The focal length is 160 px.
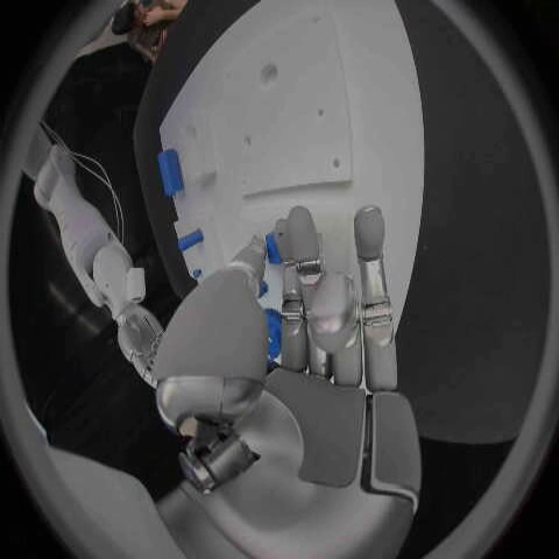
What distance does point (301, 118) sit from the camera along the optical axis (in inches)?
3.64

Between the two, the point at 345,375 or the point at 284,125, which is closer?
the point at 345,375

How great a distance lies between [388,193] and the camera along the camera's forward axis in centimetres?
8.7

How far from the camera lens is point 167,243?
36.8 cm

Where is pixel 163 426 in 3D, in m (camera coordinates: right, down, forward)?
(-0.520, 0.524, 0.461)

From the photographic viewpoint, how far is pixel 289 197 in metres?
0.13

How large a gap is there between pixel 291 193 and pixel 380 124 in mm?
82

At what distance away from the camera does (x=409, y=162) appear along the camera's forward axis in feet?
0.23

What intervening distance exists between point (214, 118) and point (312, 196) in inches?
5.59

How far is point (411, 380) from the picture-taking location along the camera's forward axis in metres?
0.12

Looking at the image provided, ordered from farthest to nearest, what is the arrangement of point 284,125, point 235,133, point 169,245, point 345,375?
1. point 169,245
2. point 235,133
3. point 284,125
4. point 345,375

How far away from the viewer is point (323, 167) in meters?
0.10

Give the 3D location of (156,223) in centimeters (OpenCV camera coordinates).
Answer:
(-38.2, -13.9, 38.3)

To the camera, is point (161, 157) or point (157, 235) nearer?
point (161, 157)

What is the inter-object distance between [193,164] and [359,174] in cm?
18.9

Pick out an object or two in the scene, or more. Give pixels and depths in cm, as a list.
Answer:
- peg (270, 247): 12.6 cm
- board (316, 105): 8.3 cm

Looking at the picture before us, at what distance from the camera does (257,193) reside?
5.61 inches

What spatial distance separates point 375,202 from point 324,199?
0.127 ft
